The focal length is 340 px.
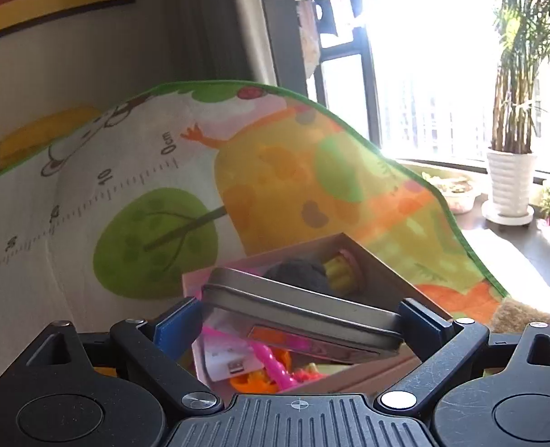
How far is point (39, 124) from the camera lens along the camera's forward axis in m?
0.789

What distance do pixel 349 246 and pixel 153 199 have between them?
251mm

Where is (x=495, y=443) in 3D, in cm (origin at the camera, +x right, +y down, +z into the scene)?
(3.9, 4.1, 4.2)

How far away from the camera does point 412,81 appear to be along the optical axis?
2301mm

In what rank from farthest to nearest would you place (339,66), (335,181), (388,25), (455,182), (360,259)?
(339,66) > (388,25) > (455,182) > (335,181) > (360,259)

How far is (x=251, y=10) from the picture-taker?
2.138 feet

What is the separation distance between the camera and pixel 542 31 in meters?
1.087

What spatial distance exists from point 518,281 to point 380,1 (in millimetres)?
2101

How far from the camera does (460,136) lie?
217.7 centimetres

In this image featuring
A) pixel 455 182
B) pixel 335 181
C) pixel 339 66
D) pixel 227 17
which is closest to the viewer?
pixel 335 181

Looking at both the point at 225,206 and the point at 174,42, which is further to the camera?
the point at 174,42

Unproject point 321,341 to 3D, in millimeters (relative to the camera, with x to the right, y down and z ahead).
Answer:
(18, 46, 125)

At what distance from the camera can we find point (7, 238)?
428 millimetres

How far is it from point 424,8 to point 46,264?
8.302 feet

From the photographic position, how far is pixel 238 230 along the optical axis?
416mm

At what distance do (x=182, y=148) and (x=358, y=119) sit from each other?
8.810 feet

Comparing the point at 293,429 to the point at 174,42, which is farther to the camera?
the point at 174,42

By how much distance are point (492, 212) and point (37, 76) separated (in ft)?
7.066

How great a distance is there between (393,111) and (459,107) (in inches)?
23.91

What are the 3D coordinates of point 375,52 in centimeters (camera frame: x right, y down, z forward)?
(79.4, -138.5, 241.1)

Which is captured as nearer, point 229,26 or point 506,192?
point 229,26

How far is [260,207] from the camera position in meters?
0.430

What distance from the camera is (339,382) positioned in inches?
8.15
